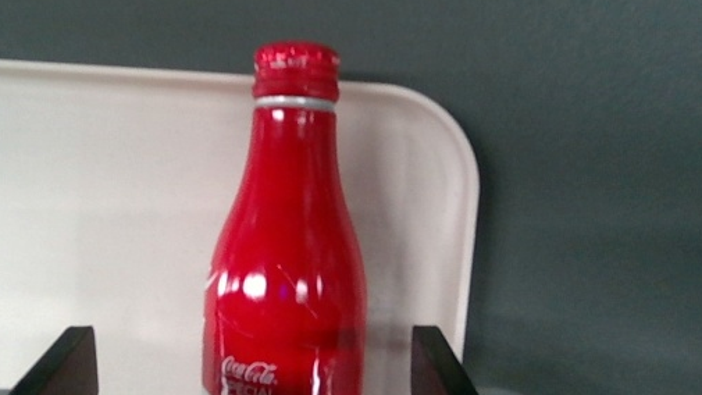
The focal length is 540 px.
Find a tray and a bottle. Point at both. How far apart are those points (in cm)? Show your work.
Tray: pixel (27, 194), depth ≈ 23.0 cm
Bottle: pixel (285, 278), depth ≈ 15.7 cm
Difference across the image ≈ 11.2 cm
Depth difference = 23.0 - 15.7 = 7.3 cm
Total distance = sqrt(difference across the image^2 + depth difference^2) = sqrt(11.2^2 + 7.3^2) = 13.4 cm
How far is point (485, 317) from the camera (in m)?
0.190
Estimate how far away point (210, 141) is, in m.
0.214
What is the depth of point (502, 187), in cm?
19.2
